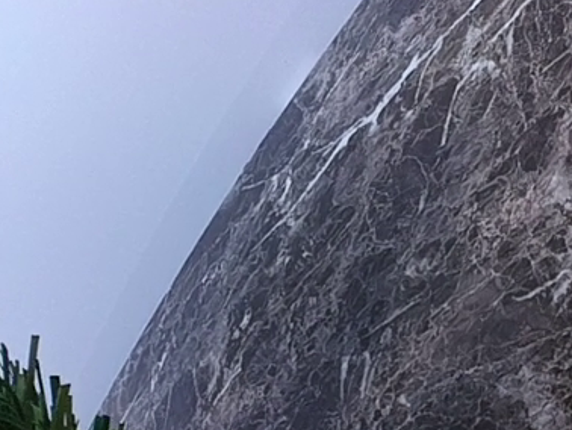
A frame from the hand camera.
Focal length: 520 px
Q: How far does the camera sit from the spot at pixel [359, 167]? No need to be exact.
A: 33 centimeters
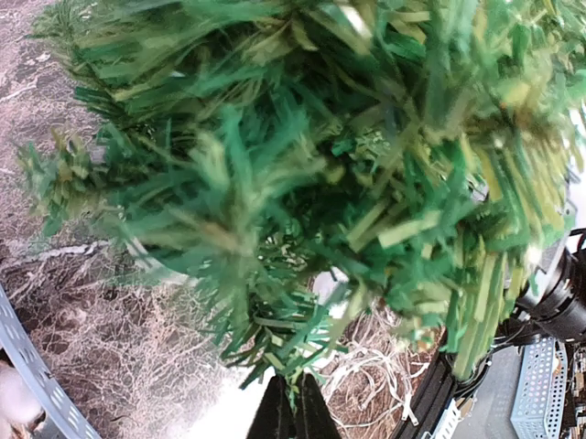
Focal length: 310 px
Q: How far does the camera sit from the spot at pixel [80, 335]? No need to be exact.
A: 18 centimeters
